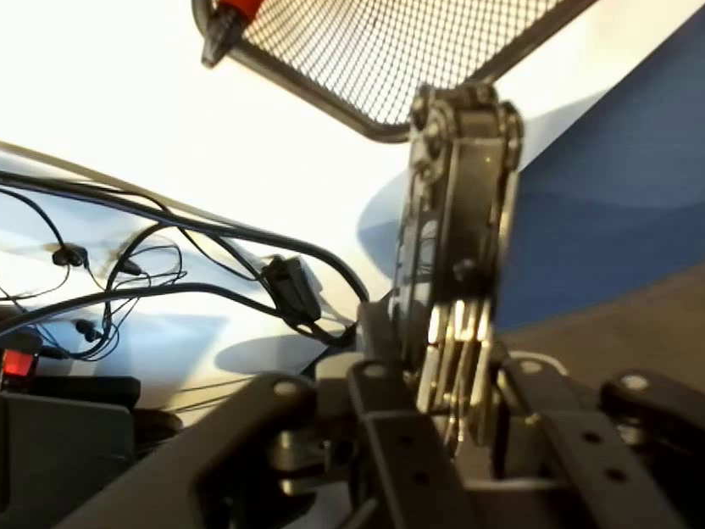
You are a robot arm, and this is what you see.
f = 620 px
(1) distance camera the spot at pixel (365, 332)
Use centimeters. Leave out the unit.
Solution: 14.9
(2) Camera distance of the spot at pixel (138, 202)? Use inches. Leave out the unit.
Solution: 15.0
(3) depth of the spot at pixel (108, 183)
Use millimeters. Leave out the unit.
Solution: 361
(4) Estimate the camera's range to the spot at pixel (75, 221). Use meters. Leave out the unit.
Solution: 0.382
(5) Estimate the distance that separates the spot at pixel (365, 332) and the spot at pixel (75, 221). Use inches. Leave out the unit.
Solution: 11.7
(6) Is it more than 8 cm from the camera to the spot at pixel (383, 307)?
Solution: yes
